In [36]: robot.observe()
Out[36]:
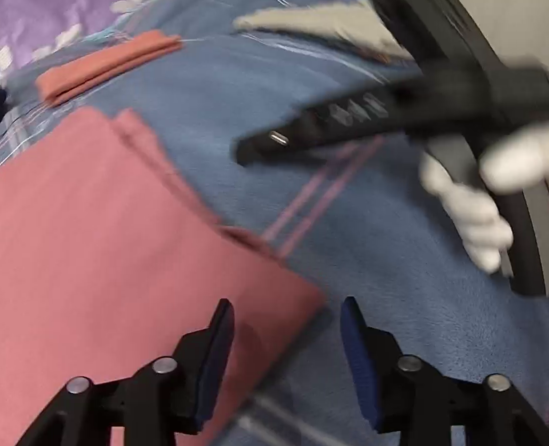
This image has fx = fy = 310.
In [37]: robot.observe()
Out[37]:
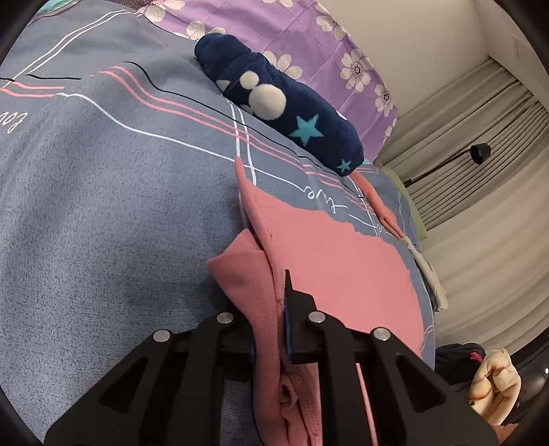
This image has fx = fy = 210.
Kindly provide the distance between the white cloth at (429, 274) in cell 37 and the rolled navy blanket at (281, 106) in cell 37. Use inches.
Approximately 25.3 in
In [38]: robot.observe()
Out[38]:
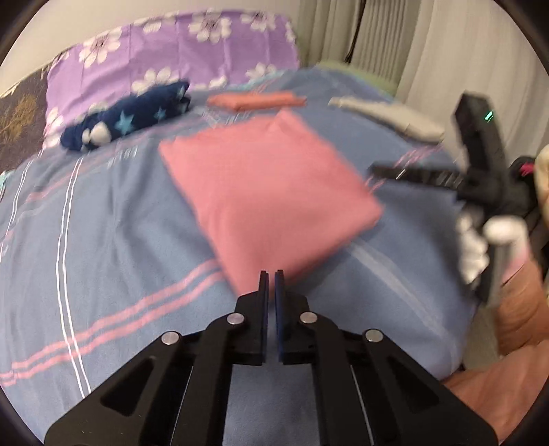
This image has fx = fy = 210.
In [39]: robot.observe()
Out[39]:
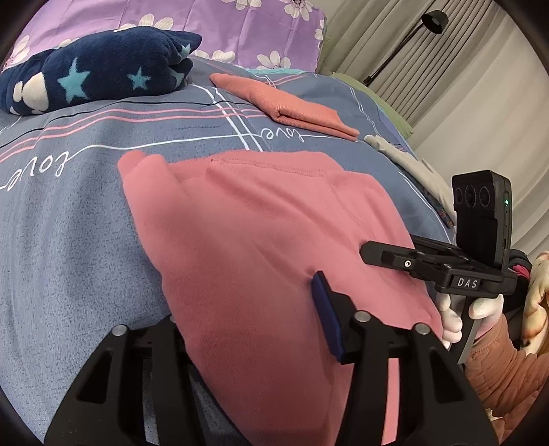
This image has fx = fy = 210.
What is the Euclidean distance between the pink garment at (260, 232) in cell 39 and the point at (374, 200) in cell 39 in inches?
Approximately 4.9 in
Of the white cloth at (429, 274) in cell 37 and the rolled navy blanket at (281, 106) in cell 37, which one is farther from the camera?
The white cloth
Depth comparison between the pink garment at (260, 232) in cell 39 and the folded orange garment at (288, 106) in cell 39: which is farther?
The folded orange garment
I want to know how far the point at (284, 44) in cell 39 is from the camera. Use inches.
Approximately 28.5 in
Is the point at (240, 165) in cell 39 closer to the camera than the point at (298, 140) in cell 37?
Yes
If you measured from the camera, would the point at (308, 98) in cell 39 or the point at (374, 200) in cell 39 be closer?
The point at (374, 200) in cell 39
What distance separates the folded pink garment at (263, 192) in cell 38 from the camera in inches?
Approximately 8.4 in
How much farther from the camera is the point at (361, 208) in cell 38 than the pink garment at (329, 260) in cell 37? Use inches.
1.7 in
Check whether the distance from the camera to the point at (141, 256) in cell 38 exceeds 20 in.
No
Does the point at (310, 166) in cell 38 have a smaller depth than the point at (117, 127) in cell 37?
No
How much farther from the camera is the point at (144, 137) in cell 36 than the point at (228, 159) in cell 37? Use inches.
2.3 in
